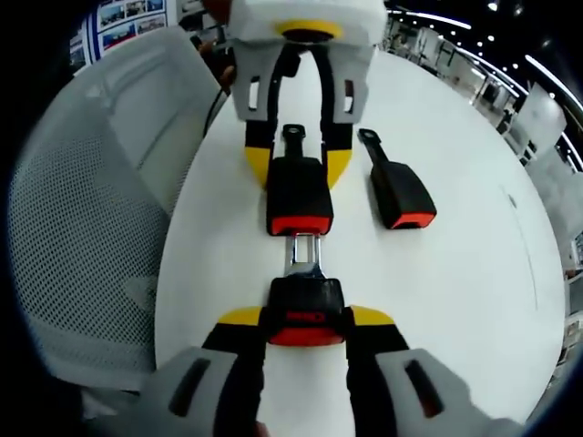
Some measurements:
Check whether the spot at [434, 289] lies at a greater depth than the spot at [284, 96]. nope
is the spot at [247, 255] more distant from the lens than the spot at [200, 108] nope
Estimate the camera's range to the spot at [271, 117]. 0.124 m
